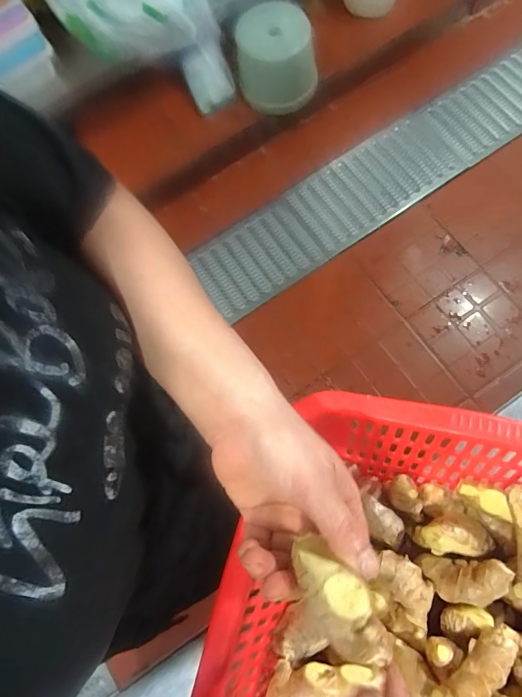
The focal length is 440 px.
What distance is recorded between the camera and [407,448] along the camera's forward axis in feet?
1.155

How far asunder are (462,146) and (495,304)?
0.605 meters

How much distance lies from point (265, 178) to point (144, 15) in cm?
56.7

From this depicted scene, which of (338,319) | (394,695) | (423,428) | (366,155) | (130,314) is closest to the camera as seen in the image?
(394,695)

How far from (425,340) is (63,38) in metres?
1.392

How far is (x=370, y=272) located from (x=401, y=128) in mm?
590

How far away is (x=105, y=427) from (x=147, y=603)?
22.0 cm

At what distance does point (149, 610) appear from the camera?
1.279 ft

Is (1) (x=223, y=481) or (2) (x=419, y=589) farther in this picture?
(2) (x=419, y=589)

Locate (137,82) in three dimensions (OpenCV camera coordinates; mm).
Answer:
(-397, -869, 1598)

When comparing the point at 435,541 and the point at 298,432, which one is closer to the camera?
the point at 298,432

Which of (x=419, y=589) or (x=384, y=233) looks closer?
(x=419, y=589)

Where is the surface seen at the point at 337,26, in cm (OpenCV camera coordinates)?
(28.7, -115.2, 168.7)

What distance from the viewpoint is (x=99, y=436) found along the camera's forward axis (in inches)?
10.26

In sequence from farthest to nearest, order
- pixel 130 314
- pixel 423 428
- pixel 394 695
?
1. pixel 423 428
2. pixel 130 314
3. pixel 394 695

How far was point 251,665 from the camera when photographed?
0.315 metres

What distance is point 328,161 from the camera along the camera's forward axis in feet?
5.356

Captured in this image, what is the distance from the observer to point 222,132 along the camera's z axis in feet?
5.265

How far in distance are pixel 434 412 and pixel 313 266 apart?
119.0cm

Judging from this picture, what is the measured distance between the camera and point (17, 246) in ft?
0.761

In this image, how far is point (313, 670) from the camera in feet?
1.026

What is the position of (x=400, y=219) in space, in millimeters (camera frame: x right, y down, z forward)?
(476, -428, 1491)

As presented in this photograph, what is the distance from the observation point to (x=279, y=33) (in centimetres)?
147.5
